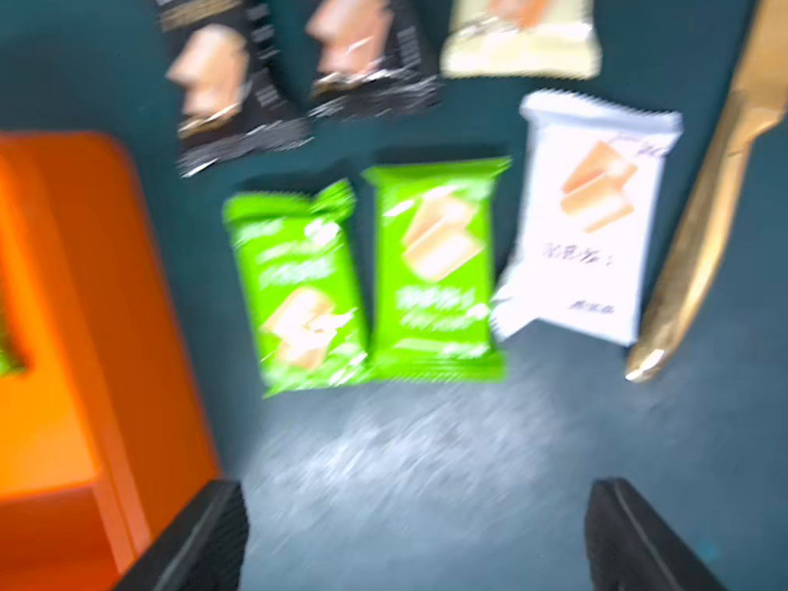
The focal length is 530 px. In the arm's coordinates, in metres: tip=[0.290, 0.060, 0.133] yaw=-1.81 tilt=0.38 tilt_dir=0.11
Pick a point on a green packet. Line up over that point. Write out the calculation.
Green packet: at (431, 342)
Going straight down, the gripper lands at: (448, 324)
Error right in the image ≈ -0.008 m
Error up in the image ≈ -0.007 m
Image right, in the arm's axes = (cos(yaw), sin(yaw)) = (cos(-1.81), sin(-1.81)) = (-0.237, -0.972)
Image up, in the arm's axes = (-sin(yaw), cos(yaw)) = (0.972, -0.237)
Move = error right × image right + error up × image up = -0.008 × (-0.237, -0.972) + (-0.007) × (0.972, -0.237) = (-0.005, 0.009) m
New position = tip + move = (0.290, 0.060) + (-0.005, 0.009) = (0.285, 0.069) m
Length of the move = √((-0.005)² + 0.009²) = 0.010 m
Lined up before moving (within 0.02 m)? 0.010 < 0.02, so yes
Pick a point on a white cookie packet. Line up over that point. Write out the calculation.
White cookie packet: at (598, 146)
Going straight down, the gripper lands at: (448, 324)
Error right in the image ≈ 0.054 m
Error up in the image ≈ 0.066 m
Image right, in the arm's axes = (cos(yaw), sin(yaw)) = (cos(-1.81), sin(-1.81)) = (-0.237, -0.972)
Image up, in the arm's axes = (-sin(yaw), cos(yaw)) = (0.972, -0.237)
Move = error right × image right + error up × image up = 0.054 × (-0.237, -0.972) + 0.066 × (0.972, -0.237) = (0.051, -0.068) m
New position = tip + move = (0.290, 0.060) + (0.051, -0.068) = (0.341, -0.008) m
Length of the move = √(0.051² + (-0.068)²) = 0.085 m
Lined up before moving (within 0.02 m)? 0.085 ≥ 0.02, so no
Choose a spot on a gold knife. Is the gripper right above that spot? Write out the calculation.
Gold knife: at (781, 36)
Going straight down, the gripper lands at: (448, 324)
Error right in the image ≈ 0.117 m
Error up in the image ≈ 0.103 m
Image right, in the arm's axes = (cos(yaw), sin(yaw)) = (cos(-1.81), sin(-1.81)) = (-0.237, -0.972)
Image up, in the arm's axes = (-sin(yaw), cos(yaw)) = (0.972, -0.237)
Move = error right × image right + error up × image up = 0.117 × (-0.237, -0.972) + 0.103 × (0.972, -0.237) = (0.072, -0.138) m
New position = tip + move = (0.290, 0.060) + (0.072, -0.138) = (0.362, -0.078) m
Length of the move = √(0.072² + (-0.138)²) = 0.156 m
Lined up (within 0.02 m)? 0.156 ≥ 0.02, so no
